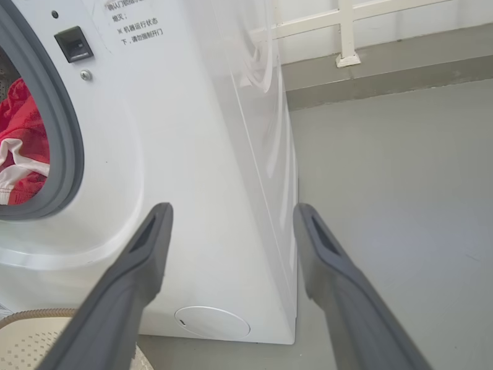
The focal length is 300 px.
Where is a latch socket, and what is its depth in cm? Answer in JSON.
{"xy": [73, 43], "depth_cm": 20.2}
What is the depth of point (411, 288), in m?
0.43
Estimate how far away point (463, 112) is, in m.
0.67
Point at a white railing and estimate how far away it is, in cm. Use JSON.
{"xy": [344, 9], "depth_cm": 77.5}
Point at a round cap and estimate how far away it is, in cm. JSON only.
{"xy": [213, 322], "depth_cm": 38.7}
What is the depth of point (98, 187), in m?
0.29
